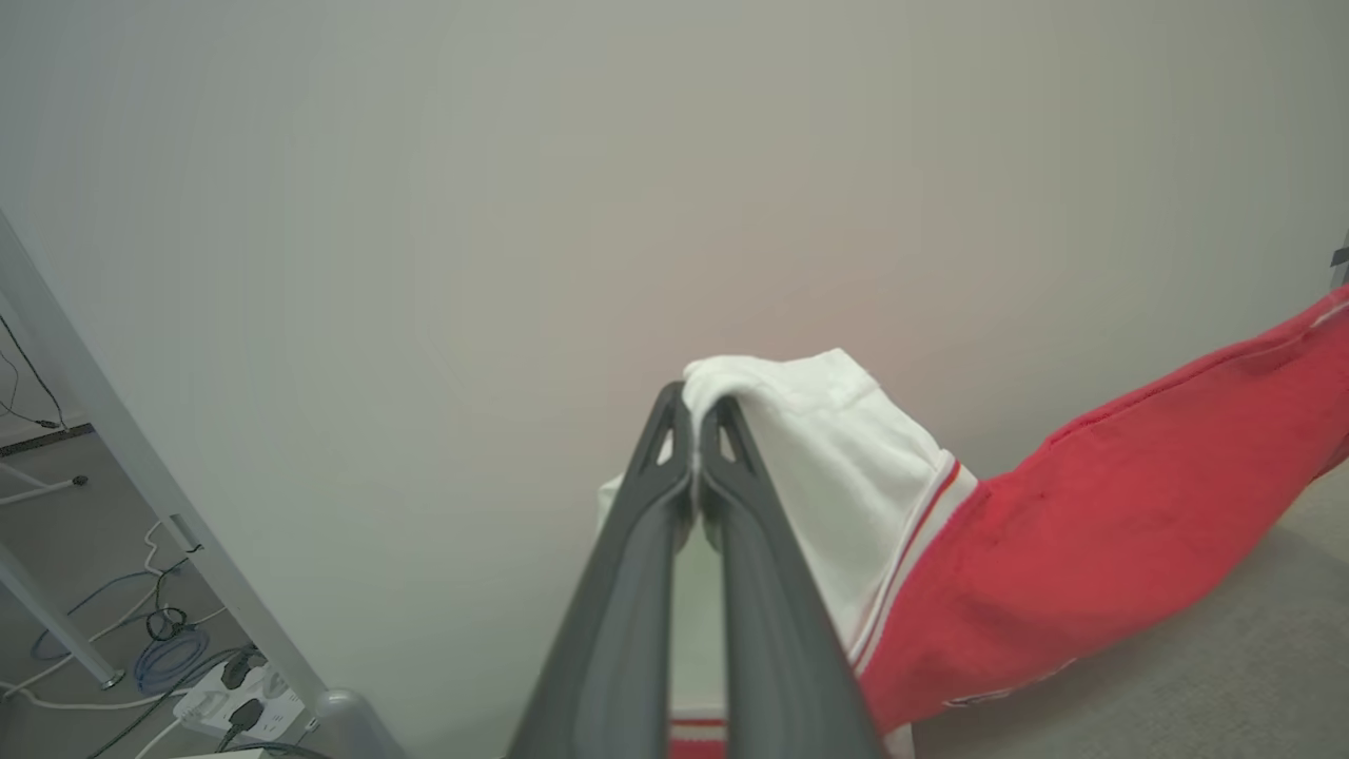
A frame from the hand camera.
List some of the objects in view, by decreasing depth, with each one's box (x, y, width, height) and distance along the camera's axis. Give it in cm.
blue cable: [133, 627, 77, 69]; 83.5 cm
black power plug: [221, 645, 36, 45]; 77.4 cm
white power strip: [173, 663, 134, 80]; 72.2 cm
black power plug: [216, 698, 49, 55]; 70.0 cm

